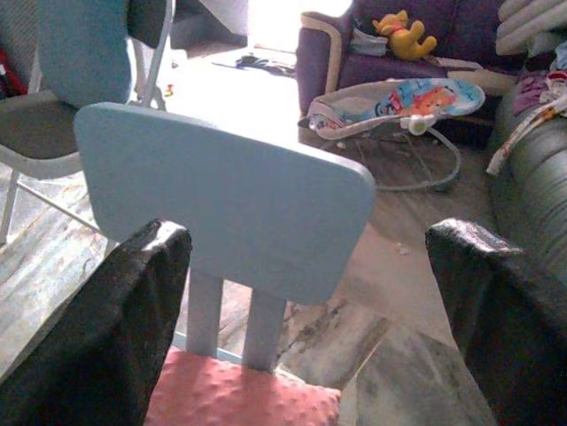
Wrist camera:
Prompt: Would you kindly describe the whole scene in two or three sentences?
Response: Two dark gripper fingers frame a pale blue-grey chair back, with a pink dimpled cushion below it, on a marble-patterned floor. Behind it are a baby bouncer with a colourful cover and a purple sofa holding a yellow plush toy. A grey sofa with fabric on it runs along the right, and another chair stands on the left.

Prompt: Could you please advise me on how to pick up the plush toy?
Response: Grip it gently around its soft body and lift it without pulling on its limbs.

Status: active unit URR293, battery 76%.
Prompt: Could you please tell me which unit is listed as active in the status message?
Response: Unit URR293

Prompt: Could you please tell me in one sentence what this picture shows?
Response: It shows a living room seen from a gripper's camera, with a small chair in front, a baby bouncer behind it and sofas around the edges.

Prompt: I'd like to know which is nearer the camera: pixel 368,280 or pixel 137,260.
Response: Pixel 137,260

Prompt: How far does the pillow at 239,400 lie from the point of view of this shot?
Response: 43.7 centimetres

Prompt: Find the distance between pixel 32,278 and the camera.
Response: 98.2 centimetres

